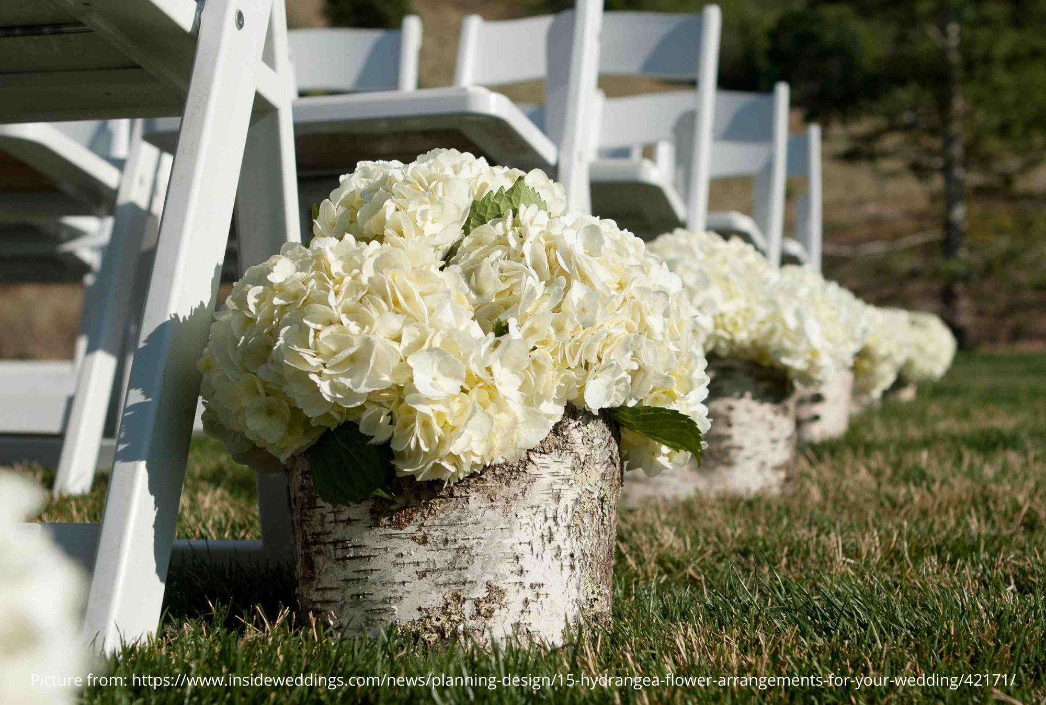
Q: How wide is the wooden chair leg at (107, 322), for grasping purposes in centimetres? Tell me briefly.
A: The wooden chair leg at (107, 322) measures 4.3 centimetres across.
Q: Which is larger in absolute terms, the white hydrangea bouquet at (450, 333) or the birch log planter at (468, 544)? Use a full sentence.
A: Between the white hydrangea bouquet at (450, 333) and the birch log planter at (468, 544), the one that would be longer end to end is the white hydrangea bouquet.
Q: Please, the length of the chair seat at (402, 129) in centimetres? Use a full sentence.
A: Based on the photo, the length of the chair seat at (402, 129) is estimated at 40.1 centimetres.
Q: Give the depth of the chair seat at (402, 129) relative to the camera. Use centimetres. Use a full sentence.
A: Relative to the camera, the chair seat at (402, 129) sits at a depth of 136.1 centimetres.
